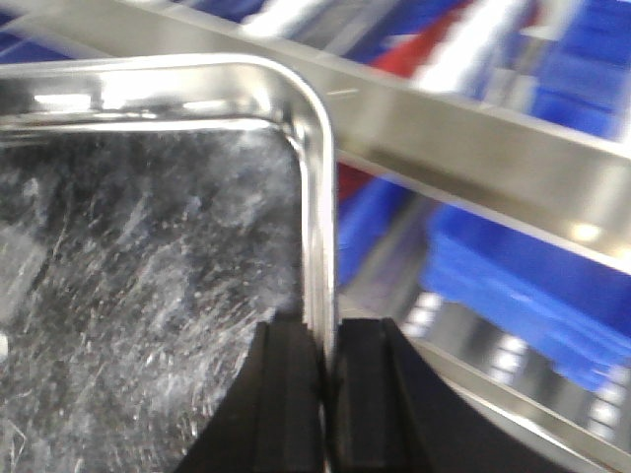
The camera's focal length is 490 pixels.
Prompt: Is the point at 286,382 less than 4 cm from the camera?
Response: No.

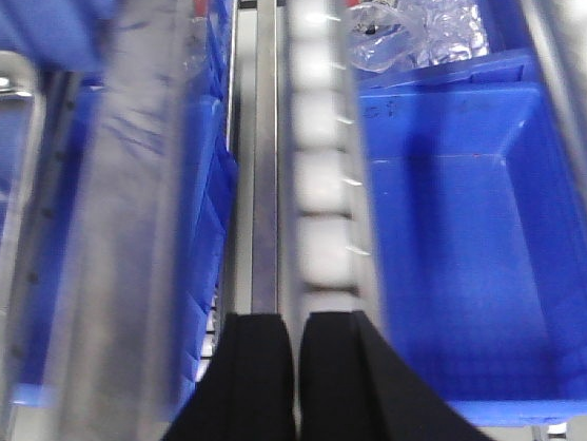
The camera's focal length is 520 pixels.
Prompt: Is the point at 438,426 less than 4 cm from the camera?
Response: No.

